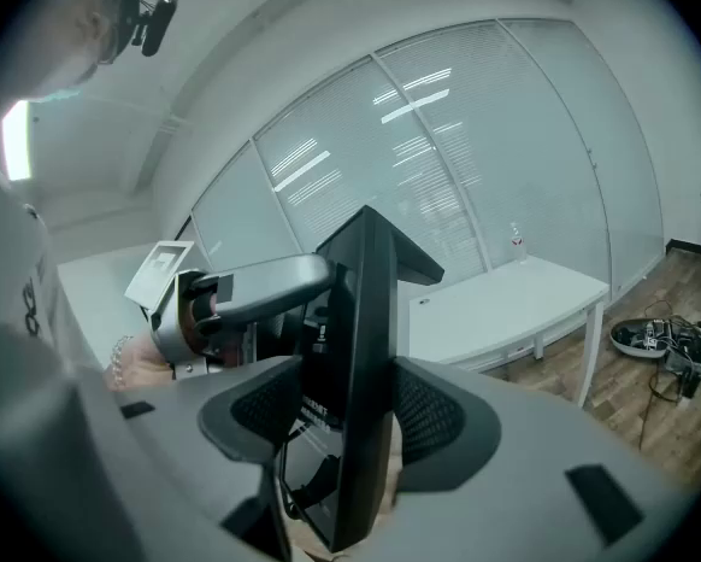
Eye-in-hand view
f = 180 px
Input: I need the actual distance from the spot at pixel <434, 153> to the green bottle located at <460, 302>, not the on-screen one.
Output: I can't tell, because I don't see any green bottle.
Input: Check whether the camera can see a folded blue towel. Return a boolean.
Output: False
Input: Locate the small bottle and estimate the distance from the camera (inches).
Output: <516, 244>, 30.7 inches
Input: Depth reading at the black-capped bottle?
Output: I can't see the black-capped bottle here.
